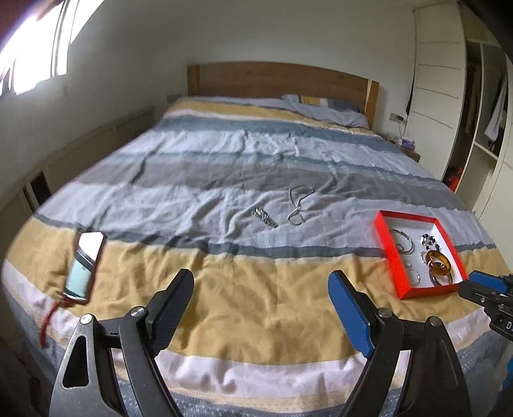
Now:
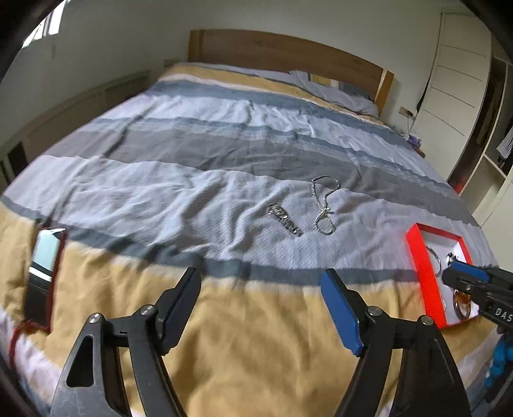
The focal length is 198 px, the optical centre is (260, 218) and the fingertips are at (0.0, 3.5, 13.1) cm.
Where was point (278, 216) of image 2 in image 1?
[259, 215]
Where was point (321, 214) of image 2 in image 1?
[293, 212]
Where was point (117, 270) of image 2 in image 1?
[148, 254]
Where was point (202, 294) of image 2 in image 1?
[204, 264]
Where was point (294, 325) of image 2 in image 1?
[266, 281]
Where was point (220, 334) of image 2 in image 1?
[214, 284]
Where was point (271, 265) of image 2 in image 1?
[252, 245]
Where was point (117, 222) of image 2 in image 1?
[146, 225]
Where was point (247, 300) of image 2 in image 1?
[234, 265]
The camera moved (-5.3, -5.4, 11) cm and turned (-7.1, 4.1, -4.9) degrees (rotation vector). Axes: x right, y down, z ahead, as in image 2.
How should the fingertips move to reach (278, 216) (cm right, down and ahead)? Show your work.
In image 1: (259, 215)
Lens distortion: small
With the camera's turn undone = (259, 215) rotated by (7.1, -4.1, 4.9) degrees = (246, 190)
Shift in x = 246 - 278 = -32 px
Pixels from centre = 246 - 260 = -14 px
Depth = (focal length * move right - pixels from centre * move ahead) / shift = (198 * (-5.3) - (-14) * 11) / (-32) = (-1049.4 - (-154)) / (-32) = -895.4 / (-32) = 28.0 cm
Right of the camera = (x - centre x) * depth / focal length = (278 - 260) * 28.0 / 198 = 2.5 cm
Down from the camera = (y - centre y) * depth / focal length = (216 - 218) * 28.0 / 198 = -0.3 cm
From the fingertips = (right, down, depth) - fingertips = (2.5, -0.3, 28.0) - (0.0, 3.5, 13.1) = (2.5, -3.8, 14.9) cm
Between the fingers? no
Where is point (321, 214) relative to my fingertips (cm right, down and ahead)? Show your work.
In image 1: (293, 212)
Lens distortion: small
With the camera's turn undone = (293, 212) rotated by (7.1, -4.1, 4.9) degrees = (280, 190)
Shift in x = 280 - 321 = -41 px
Pixels from centre = 280 - 260 = 20 px
Depth = (focal length * move right - pixels from centre * move ahead) / shift = (198 * (-5.3) - 20 * 11) / (-41) = (-1049.4 - 220) / (-41) = -1269.4 / (-41) = 31.0 cm
Right of the camera ≈ 9.8 cm
Down from the camera ≈ -0.7 cm
From the fingertips = (right, down, depth) - fingertips = (9.8, -0.7, 31.0) - (0.0, 3.5, 13.1) = (9.8, -4.2, 17.9) cm
Between the fingers? no
